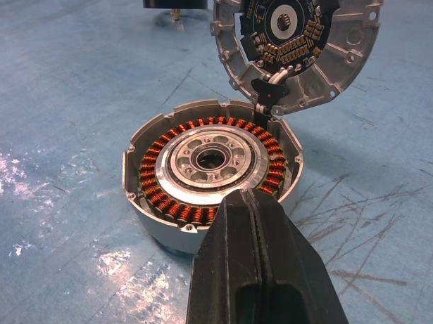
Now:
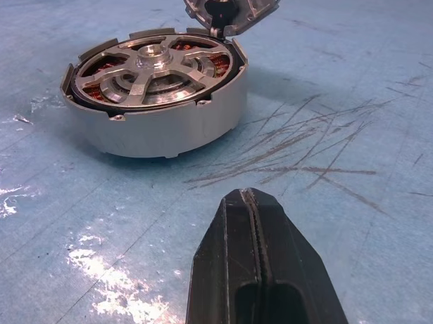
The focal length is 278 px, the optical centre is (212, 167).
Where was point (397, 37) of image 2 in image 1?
[432, 100]
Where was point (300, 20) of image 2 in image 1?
hidden
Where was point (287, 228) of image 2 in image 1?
on the gripper
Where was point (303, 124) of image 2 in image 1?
[332, 212]
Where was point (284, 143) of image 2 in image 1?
[313, 236]
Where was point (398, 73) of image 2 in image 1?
[432, 150]
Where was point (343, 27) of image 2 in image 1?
[375, 82]
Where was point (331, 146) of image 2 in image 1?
[360, 244]
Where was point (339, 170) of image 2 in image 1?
[368, 277]
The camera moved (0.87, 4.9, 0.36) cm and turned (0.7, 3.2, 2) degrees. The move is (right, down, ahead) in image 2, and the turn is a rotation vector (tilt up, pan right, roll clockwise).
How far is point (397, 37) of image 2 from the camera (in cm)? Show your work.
Same point in image 1: (432, 100)
Lens distortion: small
Without the rotation = (432, 100) rotated by (-0.7, -3.2, -2) degrees = (405, 99)
Parallax in y = 99 - 37 = 62 px
Pixels from centre = 99 - 167 = -68 px
Depth = (focal length * move down - pixels from centre * move ahead) / parallax = (278 * 4.9 - (-68) * 0.36) / 62 = (1362.2 - (-24.48)) / 62 = 1386.68 / 62 = 22.4 cm
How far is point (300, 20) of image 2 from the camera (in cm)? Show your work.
Same point in image 1: hidden, so can't triangulate
Estimated depth ~ 25.9 cm
